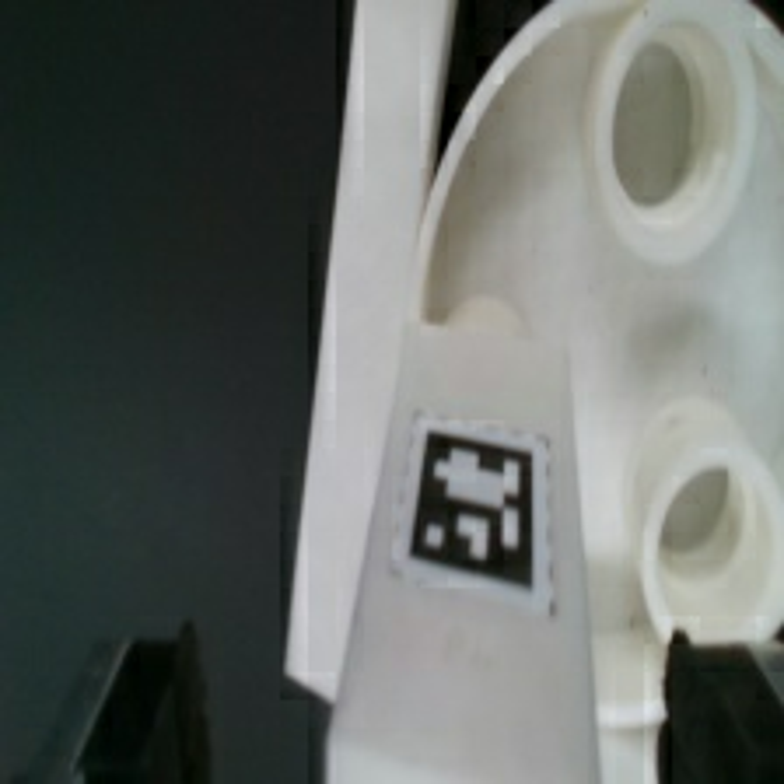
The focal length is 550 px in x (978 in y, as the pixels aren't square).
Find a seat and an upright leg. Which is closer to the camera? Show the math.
Seat: pixel (701, 316), depth: about 14.7 cm
Upright leg: pixel (404, 386), depth: about 11.8 cm
Compare the depths: 11.8 < 14.7
Closer to the camera: upright leg
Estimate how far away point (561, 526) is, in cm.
9.7
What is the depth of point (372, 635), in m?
0.085
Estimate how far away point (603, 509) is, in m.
0.160
